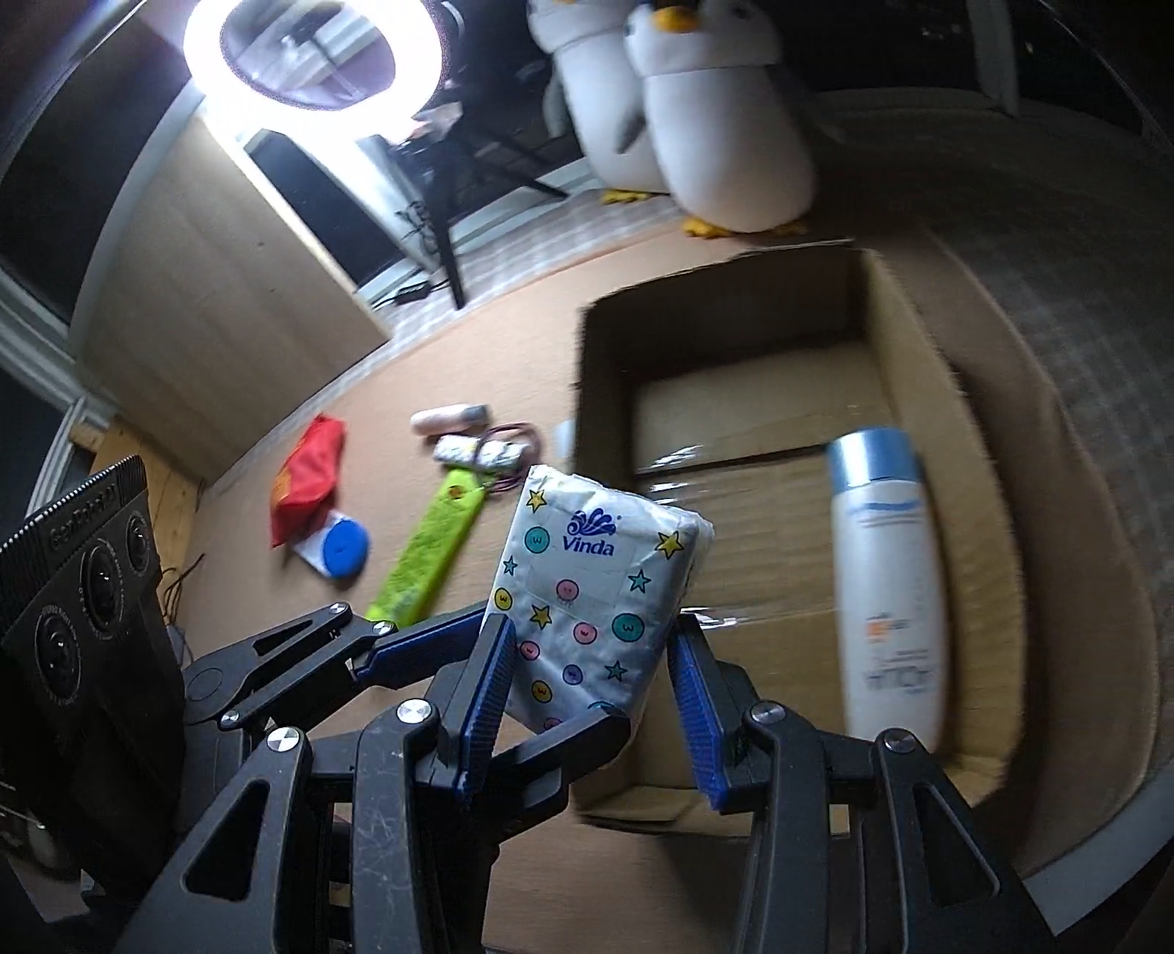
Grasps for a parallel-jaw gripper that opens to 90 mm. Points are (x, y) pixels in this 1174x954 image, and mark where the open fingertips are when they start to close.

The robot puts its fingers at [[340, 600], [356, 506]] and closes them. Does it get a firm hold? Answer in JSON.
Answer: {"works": true}

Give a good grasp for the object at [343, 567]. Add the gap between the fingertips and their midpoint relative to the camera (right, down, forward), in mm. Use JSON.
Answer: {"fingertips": [[335, 590], [362, 513]], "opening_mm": 72, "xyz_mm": [-206, 36, 349]}

